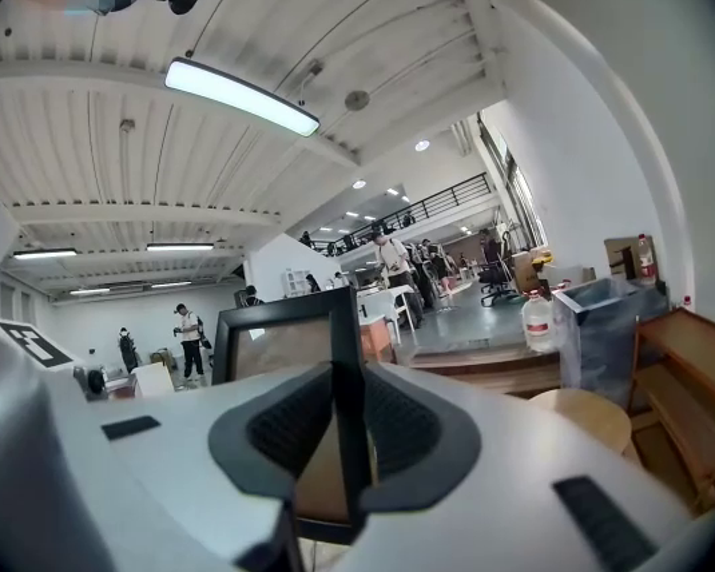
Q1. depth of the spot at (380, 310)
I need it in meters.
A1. Approximately 2.728 meters

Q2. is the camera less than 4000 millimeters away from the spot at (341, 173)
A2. Yes

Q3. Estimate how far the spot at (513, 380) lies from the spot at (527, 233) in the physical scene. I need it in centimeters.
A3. Approximately 481.6 centimeters

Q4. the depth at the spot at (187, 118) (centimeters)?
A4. Approximately 104.8 centimeters

